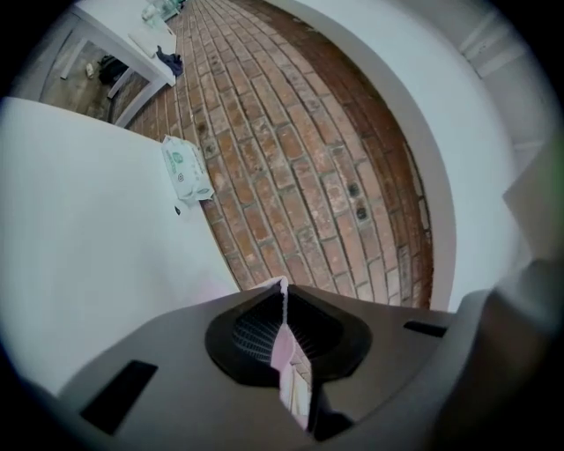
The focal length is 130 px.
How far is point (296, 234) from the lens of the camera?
37.1 cm

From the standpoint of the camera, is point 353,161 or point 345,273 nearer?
point 353,161

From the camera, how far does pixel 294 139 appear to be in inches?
13.48

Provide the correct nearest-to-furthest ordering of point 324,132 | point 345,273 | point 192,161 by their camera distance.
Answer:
point 192,161, point 324,132, point 345,273

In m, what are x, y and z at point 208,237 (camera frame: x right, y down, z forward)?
(-0.208, 0.045, 0.349)

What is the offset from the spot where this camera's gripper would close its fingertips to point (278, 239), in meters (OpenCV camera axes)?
(-0.016, -0.003, 0.267)

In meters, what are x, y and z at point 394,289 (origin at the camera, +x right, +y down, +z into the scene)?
(0.405, 0.245, 0.364)

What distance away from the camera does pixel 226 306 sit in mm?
69

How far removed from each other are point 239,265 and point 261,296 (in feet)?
1.136

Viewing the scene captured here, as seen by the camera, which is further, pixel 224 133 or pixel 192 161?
pixel 224 133

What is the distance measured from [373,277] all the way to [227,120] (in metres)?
0.693

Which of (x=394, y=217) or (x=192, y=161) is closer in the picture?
(x=192, y=161)

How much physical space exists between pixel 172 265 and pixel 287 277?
304mm

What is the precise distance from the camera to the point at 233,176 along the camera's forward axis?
0.367 m

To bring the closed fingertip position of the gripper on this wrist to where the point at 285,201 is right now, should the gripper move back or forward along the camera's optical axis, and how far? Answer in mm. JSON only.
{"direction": "forward", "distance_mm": 254}

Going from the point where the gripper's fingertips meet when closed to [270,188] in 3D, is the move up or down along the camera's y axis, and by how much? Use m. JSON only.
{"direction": "up", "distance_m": 0.144}

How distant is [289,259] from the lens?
38.1 cm

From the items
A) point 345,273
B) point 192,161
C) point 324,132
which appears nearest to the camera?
point 192,161

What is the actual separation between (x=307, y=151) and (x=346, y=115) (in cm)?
18.3

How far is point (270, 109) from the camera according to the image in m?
0.336

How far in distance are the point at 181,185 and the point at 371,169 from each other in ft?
1.670

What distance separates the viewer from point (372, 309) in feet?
0.186

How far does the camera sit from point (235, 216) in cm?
37.9

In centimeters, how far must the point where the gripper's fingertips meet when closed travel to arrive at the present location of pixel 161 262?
23.9

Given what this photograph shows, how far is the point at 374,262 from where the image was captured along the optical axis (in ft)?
1.185

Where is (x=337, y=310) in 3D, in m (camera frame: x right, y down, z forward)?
(0.030, 0.049, 0.062)

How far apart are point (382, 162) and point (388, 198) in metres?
0.111
